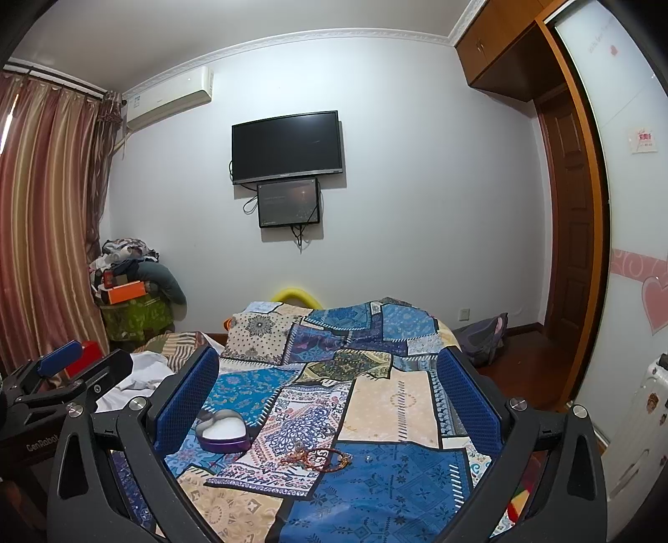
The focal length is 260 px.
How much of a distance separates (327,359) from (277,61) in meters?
2.03

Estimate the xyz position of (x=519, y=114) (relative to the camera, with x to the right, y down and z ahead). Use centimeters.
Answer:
(162.2, -135.6, 137.2)

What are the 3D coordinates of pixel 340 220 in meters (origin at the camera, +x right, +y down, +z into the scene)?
(0.095, -0.360, 1.640)

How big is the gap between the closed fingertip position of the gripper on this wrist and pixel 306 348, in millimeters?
760

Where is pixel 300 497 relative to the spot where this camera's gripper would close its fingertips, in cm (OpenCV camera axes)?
(-3.0, 21.6, 8.5)

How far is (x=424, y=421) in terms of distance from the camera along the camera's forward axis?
1.227 ft

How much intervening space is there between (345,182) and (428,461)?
5.178 feet

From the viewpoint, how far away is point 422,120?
1.47 m

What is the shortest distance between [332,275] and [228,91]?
1613mm

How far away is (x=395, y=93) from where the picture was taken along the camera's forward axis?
1440 millimetres

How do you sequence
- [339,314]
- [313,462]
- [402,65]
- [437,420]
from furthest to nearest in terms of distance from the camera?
[402,65], [339,314], [437,420], [313,462]

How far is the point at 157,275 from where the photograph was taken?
1.53 meters

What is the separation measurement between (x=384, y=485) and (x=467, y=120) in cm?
209.5

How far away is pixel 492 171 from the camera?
1499 millimetres

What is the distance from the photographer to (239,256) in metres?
1.72

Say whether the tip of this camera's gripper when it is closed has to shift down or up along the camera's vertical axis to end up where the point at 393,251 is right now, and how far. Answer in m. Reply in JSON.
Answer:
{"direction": "up", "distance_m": 0.200}

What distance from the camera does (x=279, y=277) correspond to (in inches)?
68.32

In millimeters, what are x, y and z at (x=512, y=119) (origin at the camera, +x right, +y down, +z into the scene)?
(1519, -1282, 1390)

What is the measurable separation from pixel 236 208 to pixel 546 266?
2497mm

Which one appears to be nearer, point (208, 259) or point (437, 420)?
point (437, 420)

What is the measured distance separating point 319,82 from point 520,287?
219.6cm

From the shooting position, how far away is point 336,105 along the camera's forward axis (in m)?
1.49

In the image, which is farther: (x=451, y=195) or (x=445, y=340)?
(x=451, y=195)

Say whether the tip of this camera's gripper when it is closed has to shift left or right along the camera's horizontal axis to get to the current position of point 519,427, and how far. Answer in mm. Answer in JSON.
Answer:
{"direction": "right", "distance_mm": 57}

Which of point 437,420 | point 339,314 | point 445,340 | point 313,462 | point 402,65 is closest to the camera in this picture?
point 313,462

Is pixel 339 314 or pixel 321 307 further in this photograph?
pixel 321 307

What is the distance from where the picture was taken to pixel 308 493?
8.72 inches
